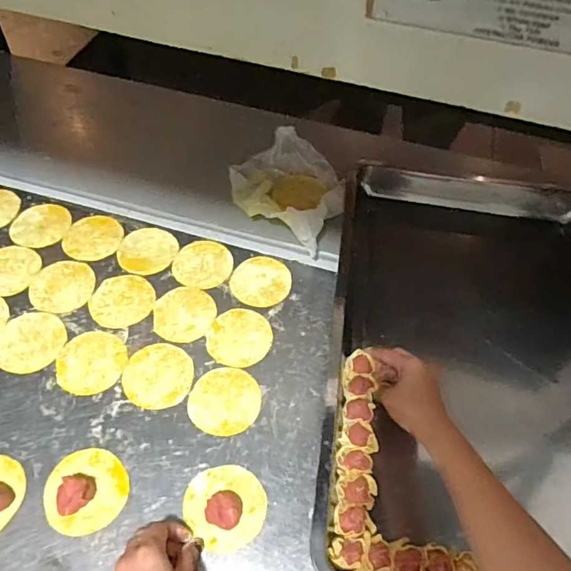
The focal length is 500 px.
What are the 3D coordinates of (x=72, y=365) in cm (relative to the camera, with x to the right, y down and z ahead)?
(-25.6, 9.6, 59.9)

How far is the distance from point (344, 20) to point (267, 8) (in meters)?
0.085

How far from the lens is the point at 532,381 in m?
0.656

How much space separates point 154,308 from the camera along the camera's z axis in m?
0.656

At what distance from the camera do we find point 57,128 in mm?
874

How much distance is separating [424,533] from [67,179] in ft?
2.364

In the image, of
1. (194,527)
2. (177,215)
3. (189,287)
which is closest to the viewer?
(194,527)

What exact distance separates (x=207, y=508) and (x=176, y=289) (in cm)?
28.7

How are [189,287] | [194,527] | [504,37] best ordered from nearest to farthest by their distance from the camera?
1. [504,37]
2. [194,527]
3. [189,287]

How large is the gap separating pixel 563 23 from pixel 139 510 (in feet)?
1.998

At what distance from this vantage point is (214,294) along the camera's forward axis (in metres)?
0.677

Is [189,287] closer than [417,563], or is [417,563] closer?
[417,563]

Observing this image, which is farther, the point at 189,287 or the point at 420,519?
the point at 189,287

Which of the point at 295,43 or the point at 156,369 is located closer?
the point at 295,43

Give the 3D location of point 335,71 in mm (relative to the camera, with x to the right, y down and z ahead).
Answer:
(54, -228, 531)

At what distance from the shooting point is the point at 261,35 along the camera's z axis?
1.769 feet

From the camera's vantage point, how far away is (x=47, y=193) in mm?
766

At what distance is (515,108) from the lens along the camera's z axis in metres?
0.503

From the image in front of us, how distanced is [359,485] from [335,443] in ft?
0.170

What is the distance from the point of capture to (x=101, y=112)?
2.915 ft

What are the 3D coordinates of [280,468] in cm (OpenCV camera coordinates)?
(-0.5, 19.9, 54.2)

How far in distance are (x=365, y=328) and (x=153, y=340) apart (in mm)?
274

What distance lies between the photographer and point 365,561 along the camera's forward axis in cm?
46.8
